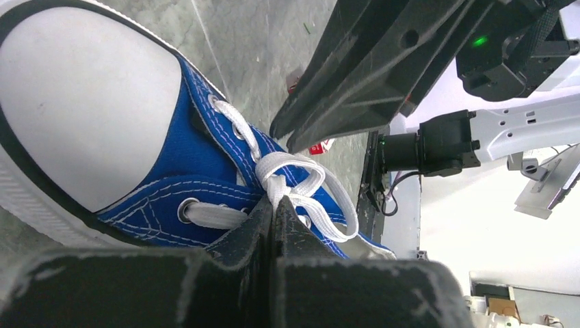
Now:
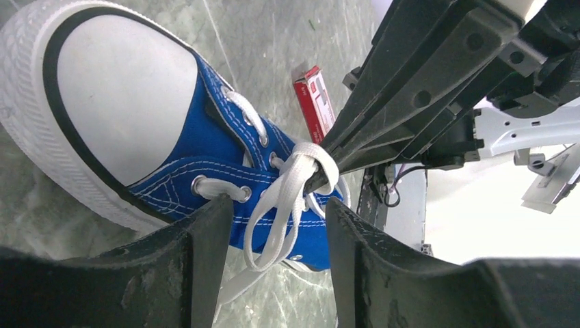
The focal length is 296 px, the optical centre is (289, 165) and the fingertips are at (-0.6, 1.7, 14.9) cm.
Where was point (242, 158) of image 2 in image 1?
[235, 177]
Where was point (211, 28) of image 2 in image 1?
[199, 29]
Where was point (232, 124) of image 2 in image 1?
[220, 138]
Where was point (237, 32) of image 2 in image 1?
[228, 34]
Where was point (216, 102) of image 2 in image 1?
[202, 113]
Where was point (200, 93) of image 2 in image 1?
[184, 102]
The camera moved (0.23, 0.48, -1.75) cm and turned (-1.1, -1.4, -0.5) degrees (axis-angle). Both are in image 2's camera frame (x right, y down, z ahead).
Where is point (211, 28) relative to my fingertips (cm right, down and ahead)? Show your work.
In image 1: (199, 29)
Lens distortion: small
Corrected for the turn = (199, 29) rotated by (1.1, 1.4, 0.5) degrees = (207, 22)
Shift in y = 22 - 28 = -6 px, too small to triangulate
Depth by eye ~ 19.5 cm
Right of the camera = (x - centre x) * depth / focal length = (211 - 289) * 19.5 / 296 = -5.1 cm
Down from the camera = (y - centre y) * depth / focal length = (28 - 165) * 19.5 / 296 = -9.0 cm
From the fingertips = (right, down, depth) - fingertips = (-5.1, -9.0, 19.5) - (-0.6, 1.7, 14.9) = (-4.5, -10.7, 4.6) cm
Between the fingers? no
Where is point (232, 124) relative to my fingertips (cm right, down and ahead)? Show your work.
In image 1: (220, 138)
Lens distortion: small
Corrected for the turn = (220, 138) rotated by (1.1, 1.4, 0.5) degrees = (228, 132)
Shift in y = 132 - 124 = 8 px, too small to triangulate
Depth by eye ~ 14.4 cm
Right of the camera = (x - centre x) * depth / focal length = (232 - 289) * 14.4 / 296 = -2.8 cm
Down from the camera = (y - centre y) * depth / focal length = (124 - 165) * 14.4 / 296 = -2.0 cm
From the fingertips = (right, down, depth) - fingertips = (-2.8, -2.0, 14.4) - (-0.6, 1.7, 14.9) = (-2.2, -3.7, -0.5) cm
Between the fingers? no
